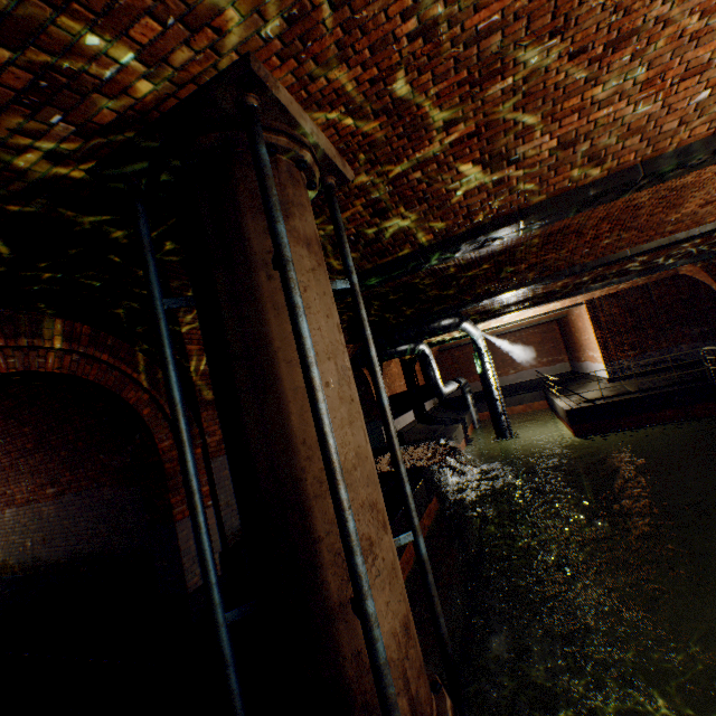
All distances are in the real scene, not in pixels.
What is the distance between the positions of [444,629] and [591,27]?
449 cm

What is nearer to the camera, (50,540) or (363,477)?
(363,477)

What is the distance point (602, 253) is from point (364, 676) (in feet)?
30.0

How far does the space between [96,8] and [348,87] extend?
1434 millimetres

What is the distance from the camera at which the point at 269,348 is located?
2273mm

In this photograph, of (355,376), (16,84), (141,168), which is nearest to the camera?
(16,84)

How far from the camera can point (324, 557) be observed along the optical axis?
7.06 ft

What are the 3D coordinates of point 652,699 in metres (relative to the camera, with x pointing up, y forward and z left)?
(-7.42, 7.77, -6.40)

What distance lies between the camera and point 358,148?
10.0ft

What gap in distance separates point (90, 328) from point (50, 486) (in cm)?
539

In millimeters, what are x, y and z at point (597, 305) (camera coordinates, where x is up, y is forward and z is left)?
(2423, 16672, -11175)

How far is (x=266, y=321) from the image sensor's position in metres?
2.29

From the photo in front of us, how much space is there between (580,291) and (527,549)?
10.4m

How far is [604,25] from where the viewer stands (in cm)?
244

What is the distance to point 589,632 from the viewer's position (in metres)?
10.1

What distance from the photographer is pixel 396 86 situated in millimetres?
2529

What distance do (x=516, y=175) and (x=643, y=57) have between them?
1.22m

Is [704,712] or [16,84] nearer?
[16,84]

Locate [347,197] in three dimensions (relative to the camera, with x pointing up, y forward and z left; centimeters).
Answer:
(166, 370, 11)

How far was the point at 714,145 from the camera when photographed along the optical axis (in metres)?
3.66

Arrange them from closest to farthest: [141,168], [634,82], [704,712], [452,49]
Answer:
[452,49] → [141,168] → [634,82] → [704,712]

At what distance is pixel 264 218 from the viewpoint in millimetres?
2387

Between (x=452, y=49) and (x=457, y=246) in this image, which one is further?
(x=457, y=246)
